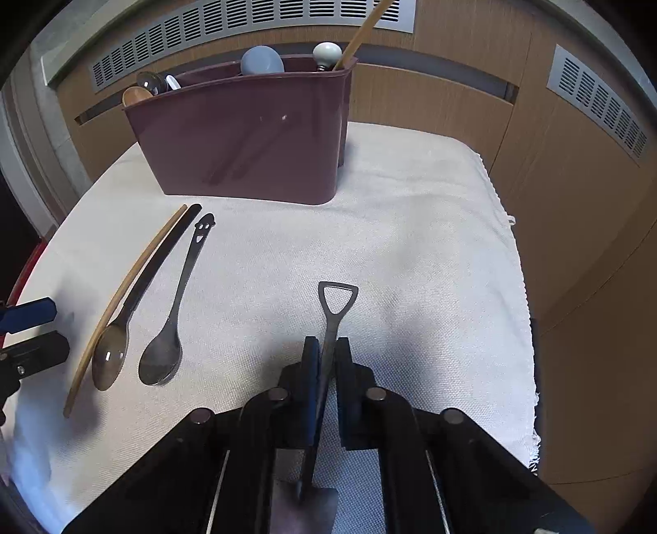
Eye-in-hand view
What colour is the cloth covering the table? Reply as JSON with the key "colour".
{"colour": "white"}

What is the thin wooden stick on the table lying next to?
The wooden stick is lying next to a spoon with a dark handle.

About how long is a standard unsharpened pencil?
A standard unsharpened pencil is about 19 centimetres long.

Of the cloth located at <411, 247> and the shovel spoon located at <335, 312>, which is a longer way from the camera?
The cloth.

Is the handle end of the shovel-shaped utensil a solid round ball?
No, the handle end is an open triangular loop.

